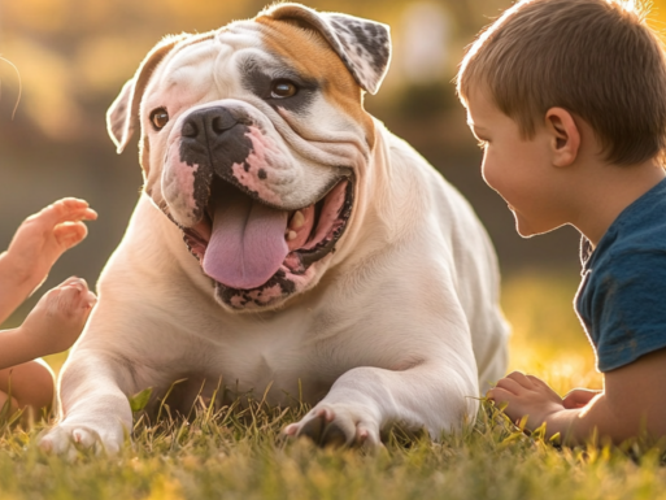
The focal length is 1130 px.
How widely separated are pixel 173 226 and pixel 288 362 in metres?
0.56

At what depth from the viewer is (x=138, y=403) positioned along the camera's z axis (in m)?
3.21

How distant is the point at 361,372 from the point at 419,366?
0.25 meters

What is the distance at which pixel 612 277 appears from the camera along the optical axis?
108 inches

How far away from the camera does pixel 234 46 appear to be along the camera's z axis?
3435 mm

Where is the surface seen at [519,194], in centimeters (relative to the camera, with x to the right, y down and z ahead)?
(49, -15, 304)

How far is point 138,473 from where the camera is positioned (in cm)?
227

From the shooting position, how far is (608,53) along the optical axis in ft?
9.60

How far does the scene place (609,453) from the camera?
2.59 m

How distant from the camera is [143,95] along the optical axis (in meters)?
3.68

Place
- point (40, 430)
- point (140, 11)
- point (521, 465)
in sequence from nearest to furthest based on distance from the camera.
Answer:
1. point (521, 465)
2. point (40, 430)
3. point (140, 11)

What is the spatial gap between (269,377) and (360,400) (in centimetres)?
69

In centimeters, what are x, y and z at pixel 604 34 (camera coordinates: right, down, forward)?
(69, -55, 294)

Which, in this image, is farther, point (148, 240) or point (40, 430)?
point (148, 240)

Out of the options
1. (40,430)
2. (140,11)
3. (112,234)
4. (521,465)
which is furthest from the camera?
(140,11)

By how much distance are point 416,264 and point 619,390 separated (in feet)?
3.05

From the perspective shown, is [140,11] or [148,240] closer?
[148,240]

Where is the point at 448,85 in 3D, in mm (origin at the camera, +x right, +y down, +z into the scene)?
(1309, -1879, 12953)

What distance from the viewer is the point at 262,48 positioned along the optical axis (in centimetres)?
341

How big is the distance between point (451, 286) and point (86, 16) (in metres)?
33.7

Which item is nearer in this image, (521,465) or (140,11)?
(521,465)

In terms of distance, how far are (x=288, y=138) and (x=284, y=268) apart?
38 cm

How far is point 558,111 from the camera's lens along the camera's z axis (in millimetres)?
2914
